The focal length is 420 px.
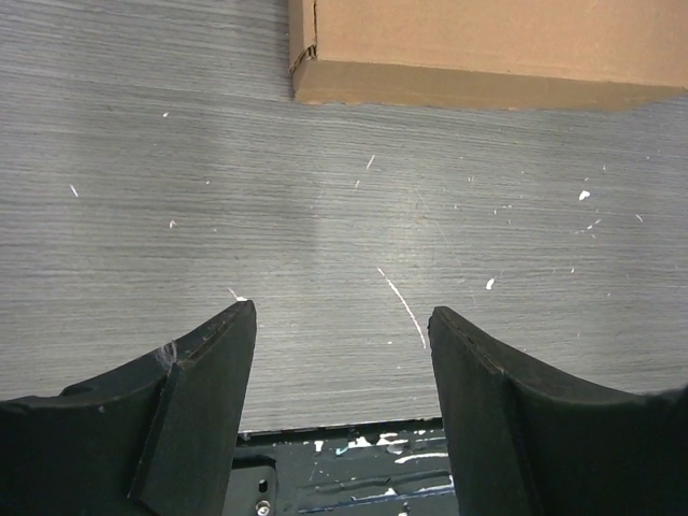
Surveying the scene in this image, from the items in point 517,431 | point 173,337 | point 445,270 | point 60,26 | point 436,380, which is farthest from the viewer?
point 445,270

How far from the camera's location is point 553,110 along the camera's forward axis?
0.316 meters

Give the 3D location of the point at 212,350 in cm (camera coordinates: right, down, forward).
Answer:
(-3.2, 2.2, 10.2)

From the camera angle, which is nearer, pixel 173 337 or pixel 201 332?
pixel 201 332

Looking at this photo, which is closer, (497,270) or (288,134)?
(288,134)

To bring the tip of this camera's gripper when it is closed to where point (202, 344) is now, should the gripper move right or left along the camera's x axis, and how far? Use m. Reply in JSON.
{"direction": "left", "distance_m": 0.032}

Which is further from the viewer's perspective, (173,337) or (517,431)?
(173,337)

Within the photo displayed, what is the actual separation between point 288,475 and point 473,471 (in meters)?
0.262

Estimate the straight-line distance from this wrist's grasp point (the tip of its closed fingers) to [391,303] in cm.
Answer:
17.1

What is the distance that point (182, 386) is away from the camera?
0.084 m

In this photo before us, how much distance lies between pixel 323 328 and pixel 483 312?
0.132 meters

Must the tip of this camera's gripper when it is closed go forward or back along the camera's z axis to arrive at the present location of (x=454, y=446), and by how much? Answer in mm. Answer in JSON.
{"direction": "back", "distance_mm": 34}

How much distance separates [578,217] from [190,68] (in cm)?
30.9

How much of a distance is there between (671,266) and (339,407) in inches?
12.86

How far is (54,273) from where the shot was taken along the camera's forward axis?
0.826 ft

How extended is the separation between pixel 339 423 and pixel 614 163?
0.305m

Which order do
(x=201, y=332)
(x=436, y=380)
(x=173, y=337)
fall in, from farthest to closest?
(x=173, y=337), (x=436, y=380), (x=201, y=332)

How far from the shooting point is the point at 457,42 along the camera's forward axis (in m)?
0.225

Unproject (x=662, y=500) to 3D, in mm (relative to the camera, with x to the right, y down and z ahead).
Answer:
(34, 26, 45)

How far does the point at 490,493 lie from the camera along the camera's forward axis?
0.087 m

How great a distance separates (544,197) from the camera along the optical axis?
0.330m

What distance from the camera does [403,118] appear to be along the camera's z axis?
0.288 m

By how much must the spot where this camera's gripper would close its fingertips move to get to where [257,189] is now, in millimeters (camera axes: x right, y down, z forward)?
(-54, -62, 123)

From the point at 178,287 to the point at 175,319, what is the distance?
22mm

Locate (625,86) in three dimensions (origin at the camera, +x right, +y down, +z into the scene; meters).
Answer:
(0.178, -0.110, 0.264)

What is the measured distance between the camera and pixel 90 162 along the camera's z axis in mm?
245

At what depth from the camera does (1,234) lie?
24.0 centimetres
